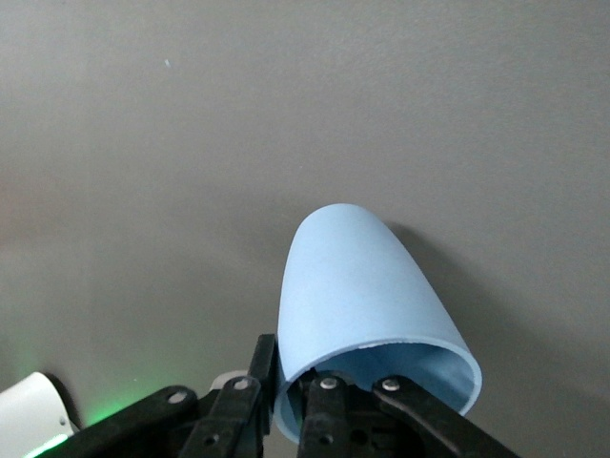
camera-nearest of point (198, 107) and point (319, 39) - point (319, 39)
camera depth of point (427, 395) - 11.0 centimetres
point-to-point distance point (335, 347)–point (233, 28) - 26.2 centimetres
distance between point (319, 39) and point (210, 350) - 27.9 centimetres
